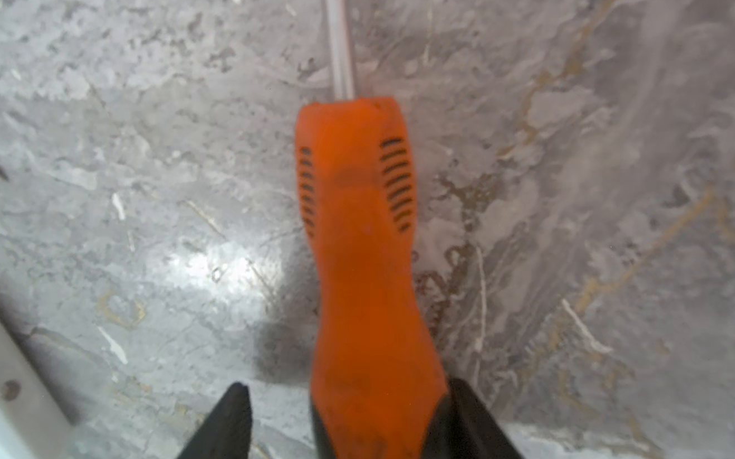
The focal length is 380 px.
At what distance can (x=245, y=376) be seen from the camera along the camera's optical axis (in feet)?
0.352

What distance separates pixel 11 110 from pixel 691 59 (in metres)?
0.146

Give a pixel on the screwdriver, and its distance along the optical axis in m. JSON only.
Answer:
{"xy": [356, 208], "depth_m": 0.063}

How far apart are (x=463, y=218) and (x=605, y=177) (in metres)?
0.029

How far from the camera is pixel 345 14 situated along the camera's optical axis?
0.069 m

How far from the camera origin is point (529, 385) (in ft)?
0.323

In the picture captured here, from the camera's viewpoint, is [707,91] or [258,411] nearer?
[707,91]

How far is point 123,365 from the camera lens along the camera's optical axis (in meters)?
0.111

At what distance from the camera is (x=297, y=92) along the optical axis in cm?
7.7

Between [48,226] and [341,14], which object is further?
[48,226]

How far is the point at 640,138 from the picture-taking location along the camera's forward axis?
0.074 metres

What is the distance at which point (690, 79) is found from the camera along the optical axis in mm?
70

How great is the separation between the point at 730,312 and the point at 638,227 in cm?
2.7

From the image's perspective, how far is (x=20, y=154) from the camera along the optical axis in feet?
0.289

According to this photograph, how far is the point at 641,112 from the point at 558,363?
0.183 ft

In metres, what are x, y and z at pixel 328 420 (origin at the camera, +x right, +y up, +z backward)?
(-0.007, -0.032, -0.072)

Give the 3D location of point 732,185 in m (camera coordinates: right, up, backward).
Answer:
(0.070, 0.008, -0.076)
